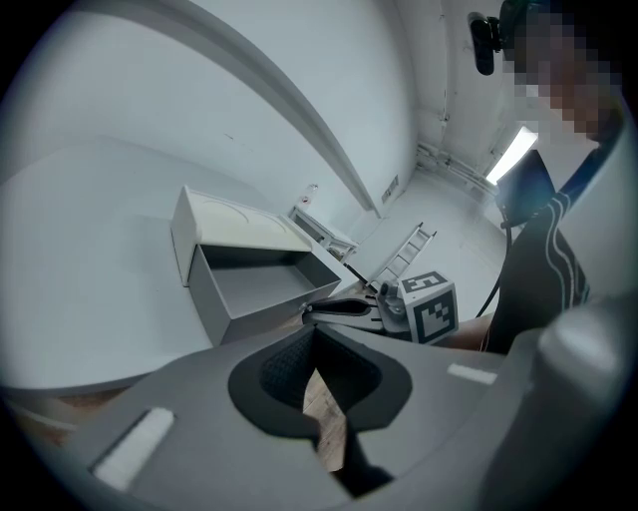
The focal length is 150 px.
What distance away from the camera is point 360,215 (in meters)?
2.75

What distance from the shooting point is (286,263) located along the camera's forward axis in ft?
1.11

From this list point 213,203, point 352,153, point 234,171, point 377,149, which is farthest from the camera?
point 377,149

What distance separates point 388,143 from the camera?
1.61 m

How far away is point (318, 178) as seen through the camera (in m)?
1.49

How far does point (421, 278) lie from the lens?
0.18 m

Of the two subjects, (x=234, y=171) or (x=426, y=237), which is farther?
(x=426, y=237)

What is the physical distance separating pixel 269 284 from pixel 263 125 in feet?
3.71

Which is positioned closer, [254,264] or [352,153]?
[254,264]

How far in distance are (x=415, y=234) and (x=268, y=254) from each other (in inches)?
133.37

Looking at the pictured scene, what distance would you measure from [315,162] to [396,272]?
275.0 centimetres

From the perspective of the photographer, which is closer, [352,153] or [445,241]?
[352,153]

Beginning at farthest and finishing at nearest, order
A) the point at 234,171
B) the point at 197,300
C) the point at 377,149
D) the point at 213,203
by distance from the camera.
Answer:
the point at 377,149
the point at 234,171
the point at 213,203
the point at 197,300

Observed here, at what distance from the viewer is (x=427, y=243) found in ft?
8.77

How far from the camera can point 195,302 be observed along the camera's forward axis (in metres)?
0.14

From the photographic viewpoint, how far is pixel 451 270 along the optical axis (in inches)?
99.28

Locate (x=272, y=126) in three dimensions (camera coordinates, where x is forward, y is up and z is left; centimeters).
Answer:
(85.2, 91.1, 32.6)

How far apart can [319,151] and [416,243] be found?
2.74 meters

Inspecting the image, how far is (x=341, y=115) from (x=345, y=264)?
120.02 inches

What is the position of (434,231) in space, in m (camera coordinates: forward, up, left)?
(2.737, 0.500, -2.470)

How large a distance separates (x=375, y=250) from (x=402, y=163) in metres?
1.89

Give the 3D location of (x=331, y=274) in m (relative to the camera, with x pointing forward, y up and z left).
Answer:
(0.311, -0.043, -0.027)

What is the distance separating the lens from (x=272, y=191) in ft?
4.06
